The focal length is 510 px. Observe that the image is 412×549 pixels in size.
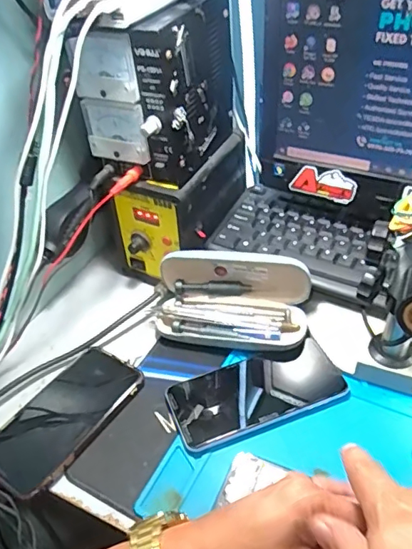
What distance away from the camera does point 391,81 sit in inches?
18.42

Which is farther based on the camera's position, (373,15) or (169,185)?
(169,185)

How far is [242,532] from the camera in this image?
11.80 inches

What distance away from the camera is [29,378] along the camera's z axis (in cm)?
51.2

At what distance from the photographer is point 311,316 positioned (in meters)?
0.55

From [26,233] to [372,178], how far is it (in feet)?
1.12

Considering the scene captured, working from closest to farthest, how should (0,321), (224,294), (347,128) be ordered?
1. (0,321)
2. (347,128)
3. (224,294)

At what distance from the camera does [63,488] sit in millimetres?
433

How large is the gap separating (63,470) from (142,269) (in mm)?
257

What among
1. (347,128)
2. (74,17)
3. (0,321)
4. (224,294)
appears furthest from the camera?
(224,294)

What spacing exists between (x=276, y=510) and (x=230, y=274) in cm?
29.6

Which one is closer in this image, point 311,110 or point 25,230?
point 25,230

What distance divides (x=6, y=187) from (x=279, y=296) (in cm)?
29.6

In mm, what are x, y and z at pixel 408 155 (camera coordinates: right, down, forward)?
(193, -112, 498)

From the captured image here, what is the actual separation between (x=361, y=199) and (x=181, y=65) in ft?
0.75

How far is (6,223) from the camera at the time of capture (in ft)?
1.66

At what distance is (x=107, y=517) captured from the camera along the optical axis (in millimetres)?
412

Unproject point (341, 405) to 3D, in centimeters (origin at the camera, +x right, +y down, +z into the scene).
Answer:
(12.8, 12.4, 47.3)

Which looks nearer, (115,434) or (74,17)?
(74,17)

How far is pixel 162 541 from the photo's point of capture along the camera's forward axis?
316 millimetres

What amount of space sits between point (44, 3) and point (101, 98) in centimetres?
8.5

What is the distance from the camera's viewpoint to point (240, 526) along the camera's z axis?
303 mm

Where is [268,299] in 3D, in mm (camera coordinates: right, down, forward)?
(68, 29, 551)
